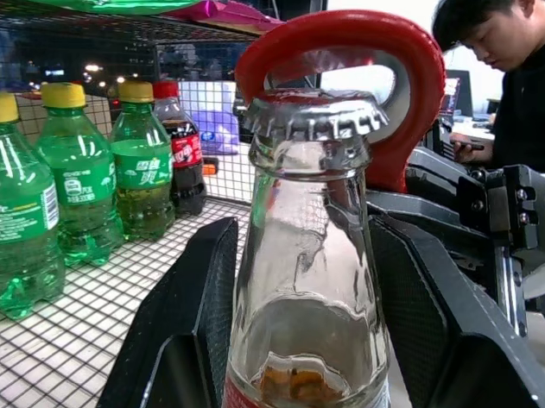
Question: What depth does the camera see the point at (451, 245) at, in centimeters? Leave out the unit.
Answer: 13.6

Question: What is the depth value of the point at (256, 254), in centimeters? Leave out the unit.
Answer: 8.3

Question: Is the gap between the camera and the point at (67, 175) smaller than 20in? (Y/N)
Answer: Y

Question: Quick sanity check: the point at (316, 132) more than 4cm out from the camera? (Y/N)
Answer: Y

